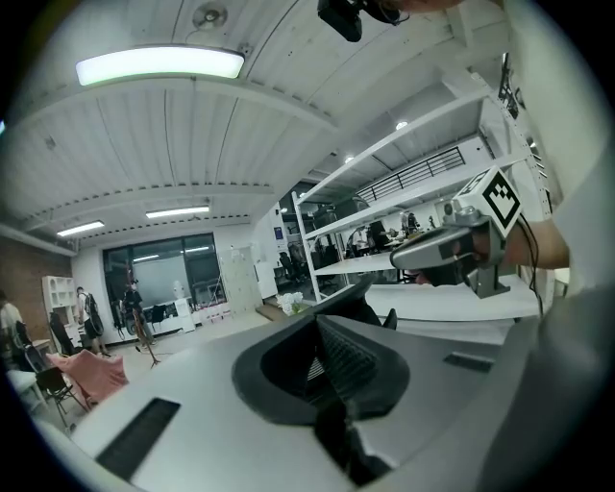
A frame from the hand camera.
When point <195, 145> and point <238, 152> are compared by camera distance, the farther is point <238, 152>.
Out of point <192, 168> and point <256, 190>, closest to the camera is point <192, 168>.
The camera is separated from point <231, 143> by 1.61 meters.
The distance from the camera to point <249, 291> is 3.89 meters.
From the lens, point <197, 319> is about 3.09 meters away.
